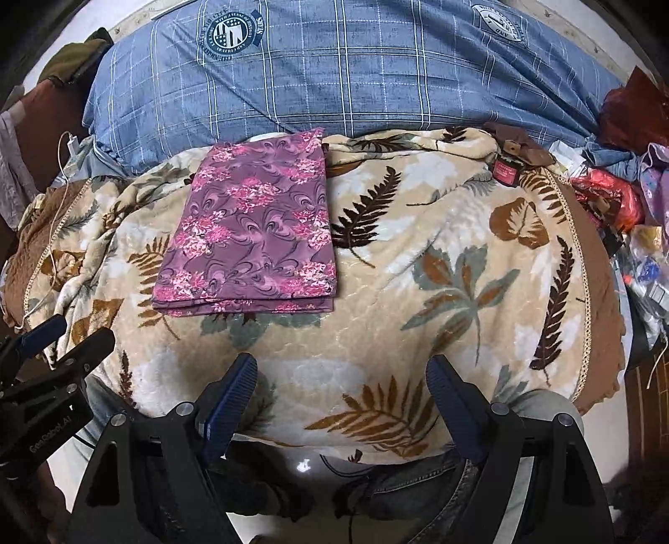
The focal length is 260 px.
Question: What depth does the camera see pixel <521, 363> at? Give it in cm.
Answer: Roughly 22.8 cm from the viewpoint.

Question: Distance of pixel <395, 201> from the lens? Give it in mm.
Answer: About 345 mm.

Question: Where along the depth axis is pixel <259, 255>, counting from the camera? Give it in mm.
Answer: Maybe 266 mm.

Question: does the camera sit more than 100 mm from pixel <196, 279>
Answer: yes

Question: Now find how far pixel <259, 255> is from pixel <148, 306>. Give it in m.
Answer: Best guess: 0.181 m.

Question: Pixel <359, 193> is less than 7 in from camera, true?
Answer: no

